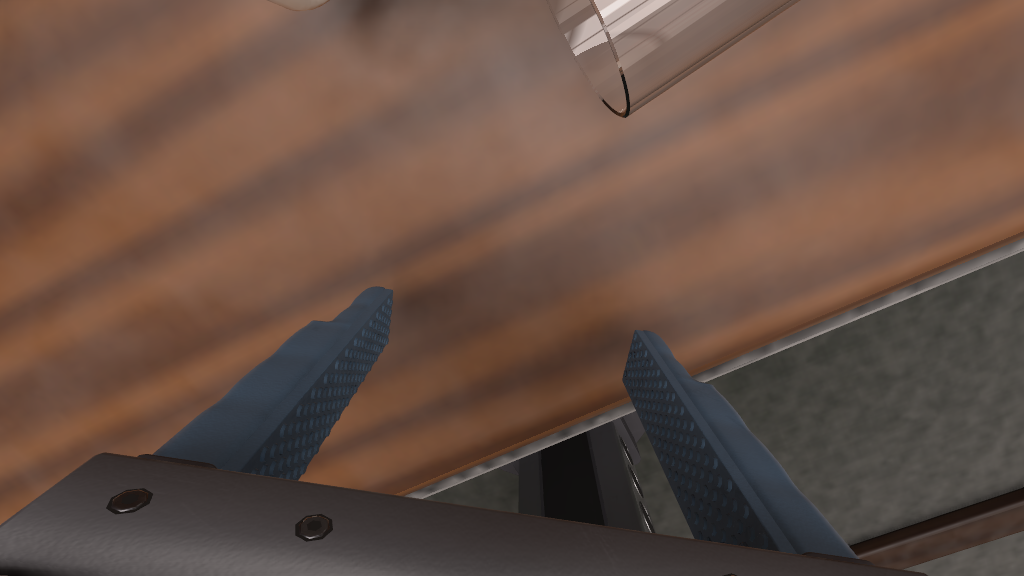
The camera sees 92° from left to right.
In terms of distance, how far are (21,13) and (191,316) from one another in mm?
136

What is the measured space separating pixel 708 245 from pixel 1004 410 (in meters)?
1.437

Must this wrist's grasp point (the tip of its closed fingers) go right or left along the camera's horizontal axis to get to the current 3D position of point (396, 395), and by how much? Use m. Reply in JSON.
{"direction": "left", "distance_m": 0.059}

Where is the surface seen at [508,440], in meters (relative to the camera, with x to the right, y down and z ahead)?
(-0.002, 0.082, 0.266)

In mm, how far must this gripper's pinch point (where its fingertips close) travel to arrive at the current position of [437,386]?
66

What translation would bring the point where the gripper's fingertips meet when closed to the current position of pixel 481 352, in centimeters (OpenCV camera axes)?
(-1.5, 1.2, 3.8)

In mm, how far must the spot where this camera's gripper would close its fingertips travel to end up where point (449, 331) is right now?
45

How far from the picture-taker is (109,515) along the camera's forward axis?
6.2cm

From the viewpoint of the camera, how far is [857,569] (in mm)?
76

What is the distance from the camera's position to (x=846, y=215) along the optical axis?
21.9 centimetres

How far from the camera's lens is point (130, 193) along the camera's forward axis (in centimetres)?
22.1

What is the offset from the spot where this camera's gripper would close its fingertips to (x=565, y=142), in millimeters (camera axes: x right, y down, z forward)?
(23, -82, 3)

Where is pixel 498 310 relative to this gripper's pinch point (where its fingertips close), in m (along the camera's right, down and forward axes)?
(-0.006, -0.009, 0.030)

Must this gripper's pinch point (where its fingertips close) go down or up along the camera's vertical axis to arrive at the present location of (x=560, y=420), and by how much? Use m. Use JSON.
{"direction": "down", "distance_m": 0.050}

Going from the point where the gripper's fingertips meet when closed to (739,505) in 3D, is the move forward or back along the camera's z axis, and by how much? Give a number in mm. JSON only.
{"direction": "back", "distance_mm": 99}

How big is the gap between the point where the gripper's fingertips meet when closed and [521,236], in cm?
4.7

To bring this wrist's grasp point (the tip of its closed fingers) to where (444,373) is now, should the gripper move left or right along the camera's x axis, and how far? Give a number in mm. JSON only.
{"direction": "left", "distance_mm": 34}

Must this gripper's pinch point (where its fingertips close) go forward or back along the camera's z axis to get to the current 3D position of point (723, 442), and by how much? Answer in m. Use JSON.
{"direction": "back", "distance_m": 0.081}

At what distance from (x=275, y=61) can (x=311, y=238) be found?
0.074 m

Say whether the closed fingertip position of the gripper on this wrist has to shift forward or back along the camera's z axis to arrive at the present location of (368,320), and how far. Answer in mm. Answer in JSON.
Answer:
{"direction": "back", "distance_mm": 40}
